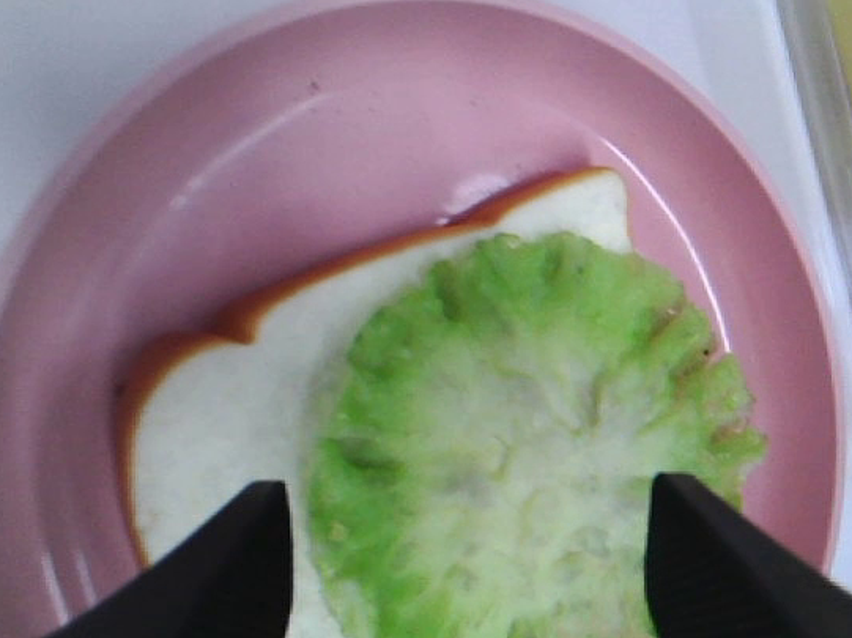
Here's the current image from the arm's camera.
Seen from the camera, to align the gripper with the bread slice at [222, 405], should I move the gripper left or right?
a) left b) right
a

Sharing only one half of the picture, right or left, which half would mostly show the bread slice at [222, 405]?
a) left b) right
a

